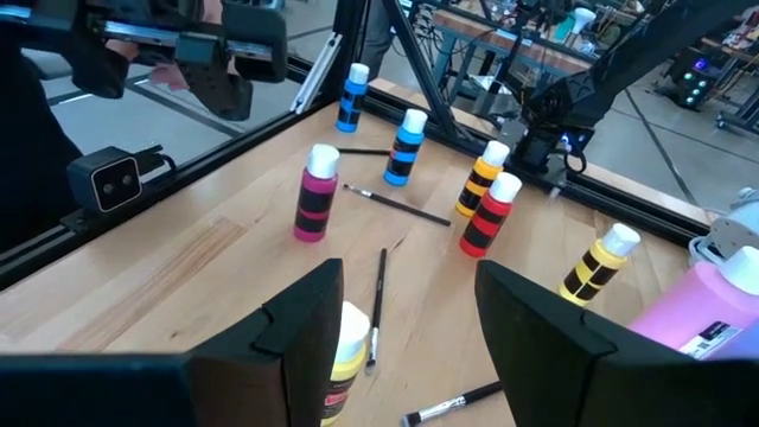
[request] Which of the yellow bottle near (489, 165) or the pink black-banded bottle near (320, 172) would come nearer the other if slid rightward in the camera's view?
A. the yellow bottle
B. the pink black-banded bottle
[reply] B
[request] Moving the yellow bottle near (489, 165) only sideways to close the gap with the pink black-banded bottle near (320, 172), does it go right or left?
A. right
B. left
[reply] B
